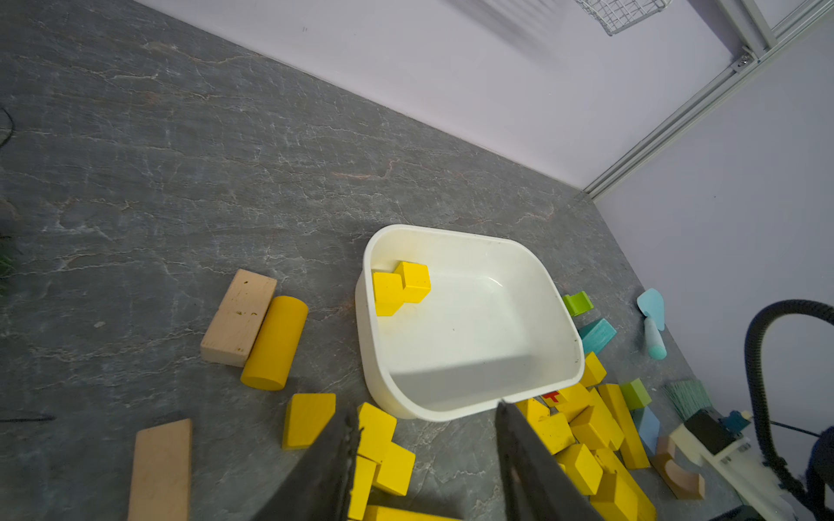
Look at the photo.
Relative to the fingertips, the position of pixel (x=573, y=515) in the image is lower.
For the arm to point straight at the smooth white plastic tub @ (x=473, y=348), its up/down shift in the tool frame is 14.9 cm down.
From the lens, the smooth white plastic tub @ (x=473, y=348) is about 33.2 cm away.
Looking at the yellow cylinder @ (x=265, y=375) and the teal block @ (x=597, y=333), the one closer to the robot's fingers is the yellow cylinder.
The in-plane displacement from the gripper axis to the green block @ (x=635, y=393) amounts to 29.1 cm to the right and 24.6 cm down.
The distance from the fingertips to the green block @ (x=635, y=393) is 43.6 cm.
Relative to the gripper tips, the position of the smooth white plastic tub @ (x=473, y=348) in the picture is higher.
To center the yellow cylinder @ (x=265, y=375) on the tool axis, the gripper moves 10.6 cm to the left and 7.1 cm down.
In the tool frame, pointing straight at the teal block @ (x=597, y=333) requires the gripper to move down.
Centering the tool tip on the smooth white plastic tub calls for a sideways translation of 6.1 cm to the right.
